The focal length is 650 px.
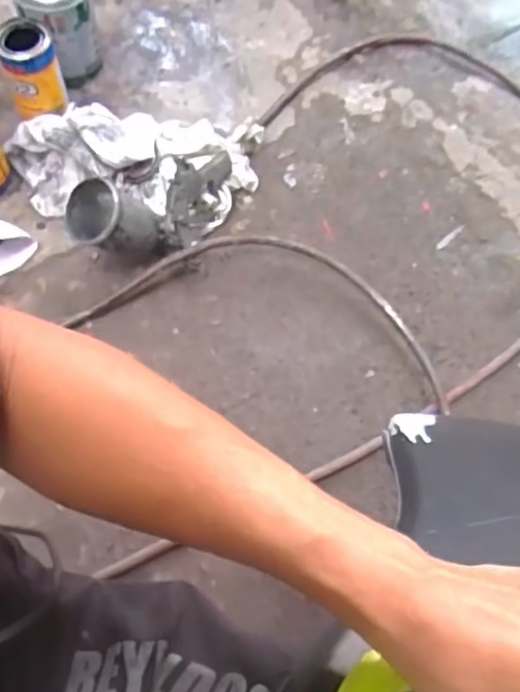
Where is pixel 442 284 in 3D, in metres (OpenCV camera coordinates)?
(0.256, -0.083, 0.904)

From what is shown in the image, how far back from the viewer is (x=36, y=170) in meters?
0.907

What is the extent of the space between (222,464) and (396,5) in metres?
0.981

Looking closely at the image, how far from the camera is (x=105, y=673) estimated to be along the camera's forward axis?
14.23 inches

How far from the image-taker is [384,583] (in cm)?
28.6

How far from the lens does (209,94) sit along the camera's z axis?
3.228ft

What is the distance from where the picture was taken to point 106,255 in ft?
2.845

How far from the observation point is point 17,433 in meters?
0.317

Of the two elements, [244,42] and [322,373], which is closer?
[322,373]

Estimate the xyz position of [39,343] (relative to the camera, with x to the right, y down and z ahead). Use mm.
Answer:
(-107, 0, 318)

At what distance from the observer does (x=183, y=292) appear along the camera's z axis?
2.860ft

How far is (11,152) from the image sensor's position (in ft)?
2.958

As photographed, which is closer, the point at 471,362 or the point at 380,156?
the point at 471,362

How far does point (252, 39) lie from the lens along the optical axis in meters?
1.050

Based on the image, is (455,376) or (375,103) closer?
(455,376)

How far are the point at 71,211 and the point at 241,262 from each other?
22.9cm

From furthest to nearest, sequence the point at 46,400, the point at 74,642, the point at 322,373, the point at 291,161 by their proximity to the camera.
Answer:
the point at 291,161 > the point at 322,373 > the point at 74,642 > the point at 46,400

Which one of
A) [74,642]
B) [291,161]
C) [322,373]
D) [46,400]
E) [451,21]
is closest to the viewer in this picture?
[46,400]

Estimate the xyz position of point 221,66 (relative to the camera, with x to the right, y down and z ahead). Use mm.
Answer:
(-59, -428, 1021)

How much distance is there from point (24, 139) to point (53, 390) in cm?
69.4

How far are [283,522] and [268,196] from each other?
0.698 metres

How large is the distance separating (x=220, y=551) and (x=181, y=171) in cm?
58.7

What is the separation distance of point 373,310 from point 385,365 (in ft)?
0.255
